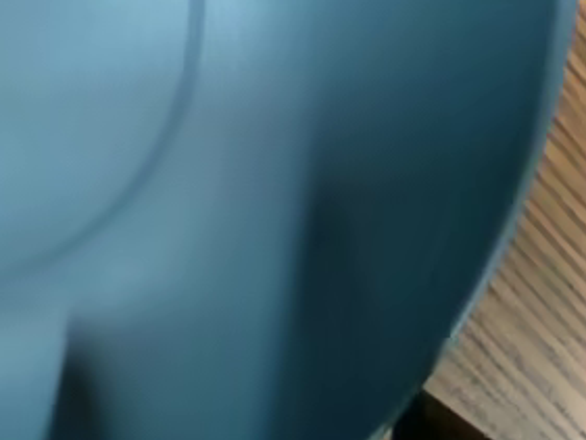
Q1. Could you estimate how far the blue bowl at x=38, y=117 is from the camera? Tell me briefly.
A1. The z-distance from the camera to the blue bowl at x=38, y=117 is 0.122 m.

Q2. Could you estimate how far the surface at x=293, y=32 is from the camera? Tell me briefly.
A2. The z-distance from the camera to the surface at x=293, y=32 is 0.113 m.

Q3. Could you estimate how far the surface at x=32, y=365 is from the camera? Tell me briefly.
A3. The z-distance from the camera to the surface at x=32, y=365 is 0.128 m.

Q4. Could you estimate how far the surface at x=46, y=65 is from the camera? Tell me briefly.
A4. The z-distance from the camera to the surface at x=46, y=65 is 0.119 m.

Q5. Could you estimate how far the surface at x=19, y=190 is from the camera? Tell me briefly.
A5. The z-distance from the camera to the surface at x=19, y=190 is 0.127 m.

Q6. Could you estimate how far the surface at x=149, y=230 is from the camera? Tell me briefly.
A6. The z-distance from the camera to the surface at x=149, y=230 is 0.128 m.

